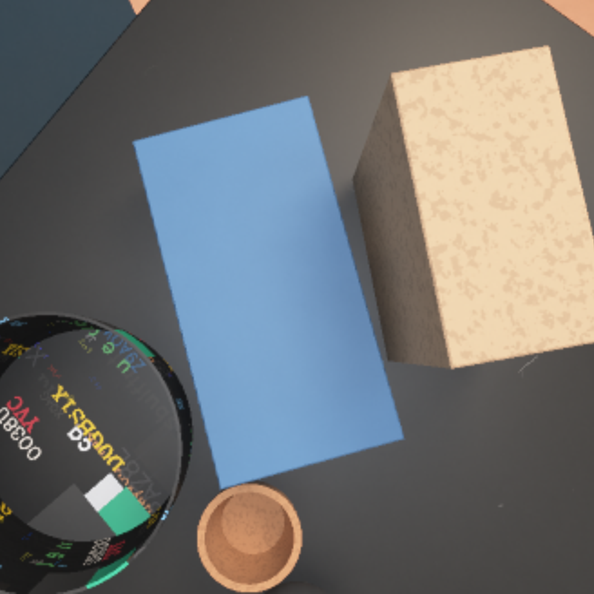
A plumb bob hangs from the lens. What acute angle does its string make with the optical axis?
4°.
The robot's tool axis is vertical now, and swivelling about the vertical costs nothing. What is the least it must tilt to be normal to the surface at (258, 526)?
0°.
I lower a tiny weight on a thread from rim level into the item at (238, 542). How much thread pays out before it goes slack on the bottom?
1.4 inches.
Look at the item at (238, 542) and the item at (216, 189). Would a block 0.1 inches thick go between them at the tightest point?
Yes.
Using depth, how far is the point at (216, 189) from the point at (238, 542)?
7.8 inches.
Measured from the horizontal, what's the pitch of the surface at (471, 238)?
0°.
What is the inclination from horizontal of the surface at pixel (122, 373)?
0°.
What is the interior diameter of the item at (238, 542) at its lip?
1.8 inches.
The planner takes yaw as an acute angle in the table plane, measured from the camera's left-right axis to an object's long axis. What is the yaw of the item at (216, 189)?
75°.
